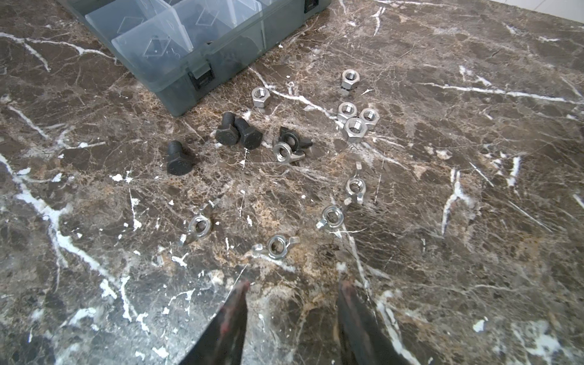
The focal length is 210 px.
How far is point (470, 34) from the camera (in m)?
0.298
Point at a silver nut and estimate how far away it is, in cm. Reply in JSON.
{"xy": [349, 76], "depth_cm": 26.0}
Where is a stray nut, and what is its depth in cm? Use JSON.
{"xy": [356, 127], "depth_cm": 23.2}
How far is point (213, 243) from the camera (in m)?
0.187
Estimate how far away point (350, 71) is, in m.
0.256
